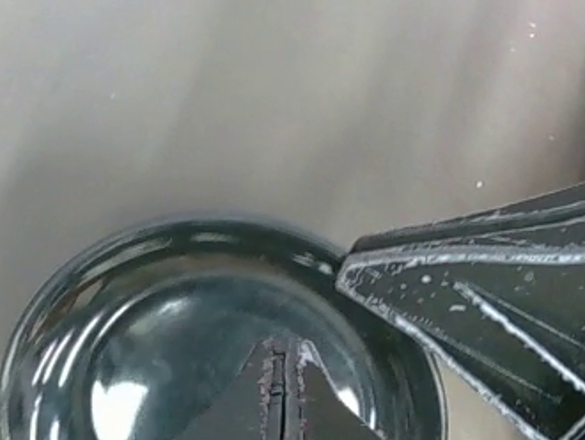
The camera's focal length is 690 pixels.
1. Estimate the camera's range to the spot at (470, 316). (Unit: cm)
From the lens, the spot at (470, 316) is about 19.7 centimeters away.
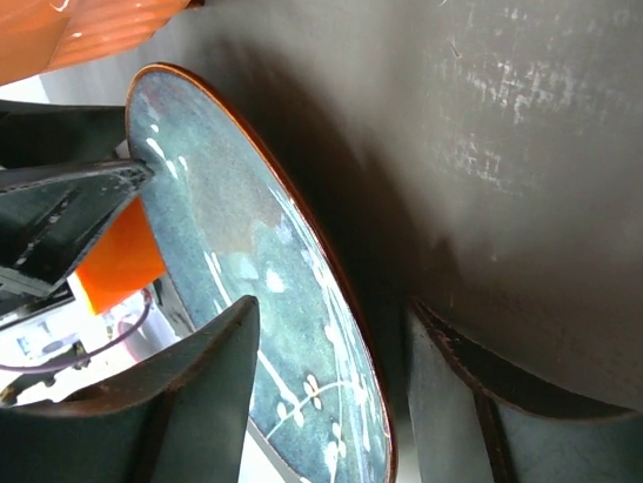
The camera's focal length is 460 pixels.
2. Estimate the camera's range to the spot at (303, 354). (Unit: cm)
From the lens, the spot at (303, 354) is about 22.0 centimeters away.
